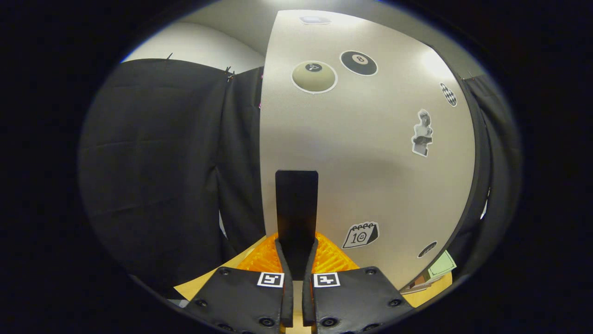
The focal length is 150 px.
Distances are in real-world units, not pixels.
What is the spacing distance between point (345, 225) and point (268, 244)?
87 millimetres

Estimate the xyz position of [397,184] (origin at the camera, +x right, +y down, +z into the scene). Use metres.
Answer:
(0.109, 0.018, 0.134)

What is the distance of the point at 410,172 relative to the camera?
0.430 ft

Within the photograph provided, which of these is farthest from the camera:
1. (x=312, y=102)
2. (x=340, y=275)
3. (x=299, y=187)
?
(x=312, y=102)

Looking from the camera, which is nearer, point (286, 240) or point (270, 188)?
point (286, 240)

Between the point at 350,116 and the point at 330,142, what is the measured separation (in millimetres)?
37

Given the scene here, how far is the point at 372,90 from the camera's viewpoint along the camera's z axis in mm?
124

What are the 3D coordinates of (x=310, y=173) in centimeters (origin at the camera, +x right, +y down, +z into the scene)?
(1.0, 0.3, 11.1)

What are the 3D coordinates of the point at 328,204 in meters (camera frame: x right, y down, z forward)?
(0.032, 0.040, 0.147)

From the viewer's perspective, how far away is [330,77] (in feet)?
0.415

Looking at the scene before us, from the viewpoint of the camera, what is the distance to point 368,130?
0.130 m

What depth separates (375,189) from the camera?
13.8 cm

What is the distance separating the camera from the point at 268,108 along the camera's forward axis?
0.449 ft

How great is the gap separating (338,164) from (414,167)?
0.095m

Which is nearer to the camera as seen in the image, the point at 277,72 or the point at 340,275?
the point at 340,275

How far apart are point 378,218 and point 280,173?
0.407 feet

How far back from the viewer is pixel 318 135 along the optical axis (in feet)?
0.450

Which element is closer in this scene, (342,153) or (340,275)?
(340,275)

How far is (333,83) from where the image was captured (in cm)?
12.7

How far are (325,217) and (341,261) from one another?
70mm

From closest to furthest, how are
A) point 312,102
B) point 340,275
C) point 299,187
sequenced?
point 340,275
point 299,187
point 312,102

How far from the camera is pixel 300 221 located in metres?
0.115

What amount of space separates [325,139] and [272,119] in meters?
0.057
